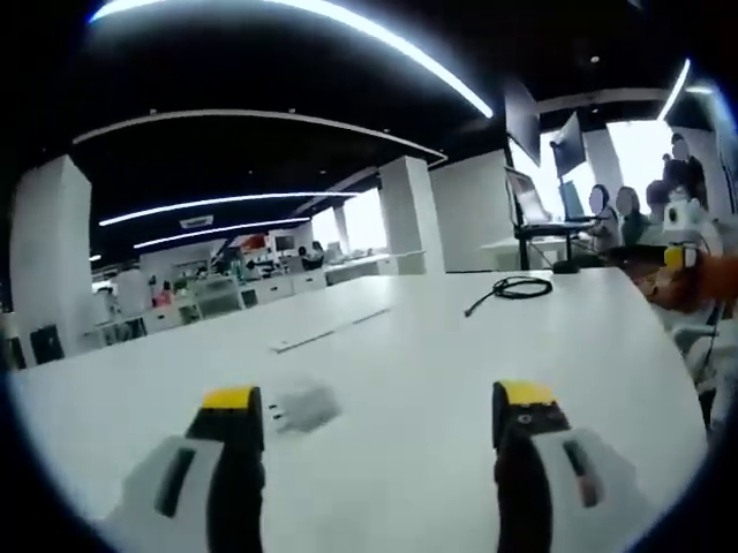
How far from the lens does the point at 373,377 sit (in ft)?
0.913

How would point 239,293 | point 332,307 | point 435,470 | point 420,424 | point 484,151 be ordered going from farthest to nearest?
1. point 484,151
2. point 239,293
3. point 332,307
4. point 420,424
5. point 435,470

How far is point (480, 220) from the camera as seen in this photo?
178.99 inches

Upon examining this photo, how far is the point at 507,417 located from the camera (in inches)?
2.64

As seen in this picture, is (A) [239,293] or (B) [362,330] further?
(A) [239,293]

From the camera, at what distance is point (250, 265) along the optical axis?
5548 millimetres

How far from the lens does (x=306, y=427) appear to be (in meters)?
0.191

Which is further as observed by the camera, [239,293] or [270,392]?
[239,293]

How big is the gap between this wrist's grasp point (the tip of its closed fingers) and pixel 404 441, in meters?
0.093

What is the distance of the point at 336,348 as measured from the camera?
39.0 cm

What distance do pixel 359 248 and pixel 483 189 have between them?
128.10 inches

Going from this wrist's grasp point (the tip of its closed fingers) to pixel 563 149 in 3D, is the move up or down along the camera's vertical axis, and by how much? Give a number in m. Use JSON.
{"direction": "up", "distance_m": 0.928}

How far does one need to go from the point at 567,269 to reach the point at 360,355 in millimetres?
645

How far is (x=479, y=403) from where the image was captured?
185mm

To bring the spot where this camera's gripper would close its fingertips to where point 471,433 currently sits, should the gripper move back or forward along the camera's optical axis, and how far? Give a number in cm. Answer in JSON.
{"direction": "forward", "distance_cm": 2.6}

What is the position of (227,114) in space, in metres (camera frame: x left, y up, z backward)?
(1.603, 1.766, -1.869)

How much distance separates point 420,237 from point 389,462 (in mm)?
4561

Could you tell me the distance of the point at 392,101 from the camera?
2681 mm

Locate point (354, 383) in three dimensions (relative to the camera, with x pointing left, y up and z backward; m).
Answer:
(0.023, -0.129, -0.271)

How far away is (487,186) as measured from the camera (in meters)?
4.309

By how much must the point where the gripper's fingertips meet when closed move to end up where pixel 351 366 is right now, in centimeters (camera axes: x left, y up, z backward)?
(2.8, -7.4, -19.0)

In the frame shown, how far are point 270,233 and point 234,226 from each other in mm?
996

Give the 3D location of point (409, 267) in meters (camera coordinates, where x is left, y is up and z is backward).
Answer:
(-0.694, 0.144, -4.637)

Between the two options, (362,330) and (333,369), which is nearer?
(333,369)

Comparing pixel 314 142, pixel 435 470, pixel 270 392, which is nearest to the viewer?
pixel 435 470

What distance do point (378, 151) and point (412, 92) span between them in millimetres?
1797

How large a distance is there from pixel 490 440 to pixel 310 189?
592.0cm
